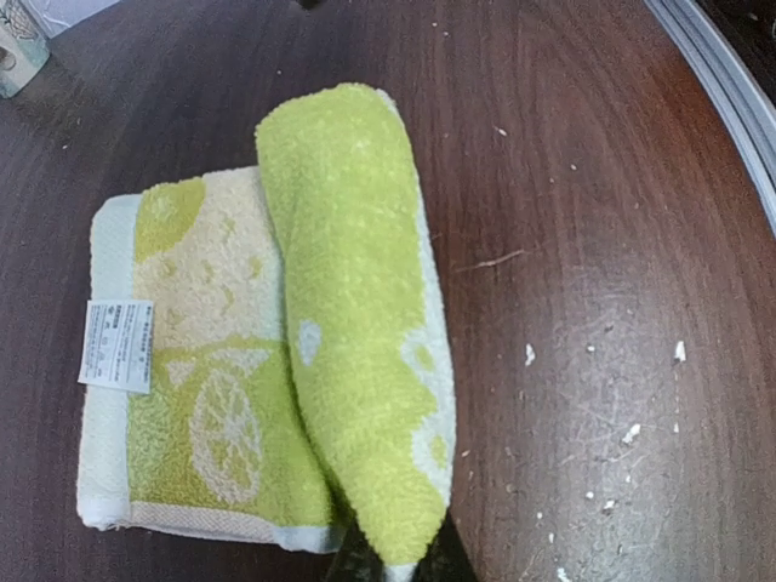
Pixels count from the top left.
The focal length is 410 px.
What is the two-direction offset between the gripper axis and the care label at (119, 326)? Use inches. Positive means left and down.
[+3.9, -1.2]
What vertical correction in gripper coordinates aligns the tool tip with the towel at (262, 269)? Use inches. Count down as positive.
-1.9
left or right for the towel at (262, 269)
left
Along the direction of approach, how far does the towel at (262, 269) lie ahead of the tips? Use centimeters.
4.7
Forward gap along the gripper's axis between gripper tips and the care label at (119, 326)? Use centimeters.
4.2
